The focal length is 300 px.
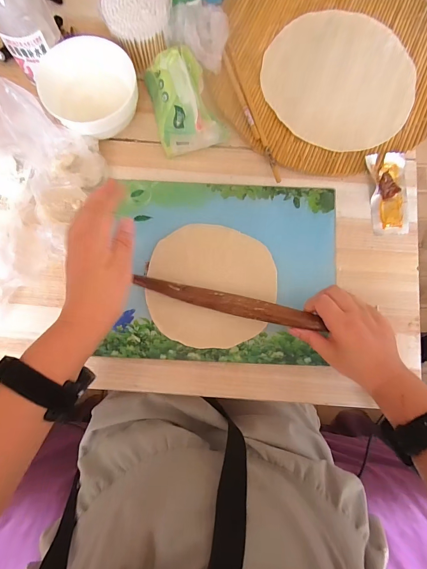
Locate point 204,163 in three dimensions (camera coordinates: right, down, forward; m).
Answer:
(-0.013, -0.172, 0.450)

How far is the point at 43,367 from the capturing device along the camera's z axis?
0.815ft

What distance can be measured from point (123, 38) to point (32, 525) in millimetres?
692

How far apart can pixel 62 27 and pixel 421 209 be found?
3.815 feet

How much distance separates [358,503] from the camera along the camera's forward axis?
366 mm

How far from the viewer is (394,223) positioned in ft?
1.418

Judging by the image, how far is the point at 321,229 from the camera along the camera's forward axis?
43.3 cm

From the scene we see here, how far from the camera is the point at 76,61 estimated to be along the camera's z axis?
1.419 ft

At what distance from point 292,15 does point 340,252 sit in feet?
1.217

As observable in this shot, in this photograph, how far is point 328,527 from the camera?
1.039 feet

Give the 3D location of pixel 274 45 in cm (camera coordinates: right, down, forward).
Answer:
(9.1, -35.1, 47.3)

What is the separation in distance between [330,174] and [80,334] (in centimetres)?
38.9

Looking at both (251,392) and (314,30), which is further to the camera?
(314,30)

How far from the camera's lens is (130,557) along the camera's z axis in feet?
0.811

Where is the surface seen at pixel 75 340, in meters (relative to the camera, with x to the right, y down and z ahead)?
(-0.123, 0.051, 0.268)

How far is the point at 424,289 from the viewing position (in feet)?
3.329

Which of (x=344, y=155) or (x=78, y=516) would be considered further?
(x=344, y=155)

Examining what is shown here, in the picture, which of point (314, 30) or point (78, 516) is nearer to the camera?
point (78, 516)

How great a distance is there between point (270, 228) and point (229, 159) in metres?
0.117

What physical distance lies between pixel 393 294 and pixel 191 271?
281 mm

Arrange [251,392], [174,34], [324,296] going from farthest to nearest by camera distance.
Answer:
[174,34], [251,392], [324,296]

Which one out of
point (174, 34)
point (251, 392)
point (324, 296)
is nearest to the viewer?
point (324, 296)

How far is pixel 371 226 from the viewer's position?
1.431 feet
